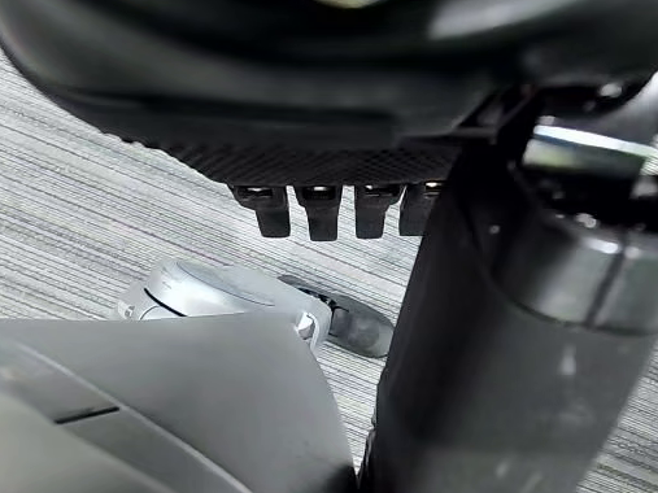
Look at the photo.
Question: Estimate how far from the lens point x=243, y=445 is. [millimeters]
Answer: 74 mm

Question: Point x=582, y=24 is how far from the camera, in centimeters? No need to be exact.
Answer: 4 cm

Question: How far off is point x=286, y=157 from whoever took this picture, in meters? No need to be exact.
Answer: 0.08 m

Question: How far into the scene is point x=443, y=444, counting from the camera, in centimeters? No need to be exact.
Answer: 5 cm

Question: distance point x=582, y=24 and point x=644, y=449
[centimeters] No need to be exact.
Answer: 70 cm

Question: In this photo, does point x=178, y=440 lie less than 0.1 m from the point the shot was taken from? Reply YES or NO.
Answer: YES

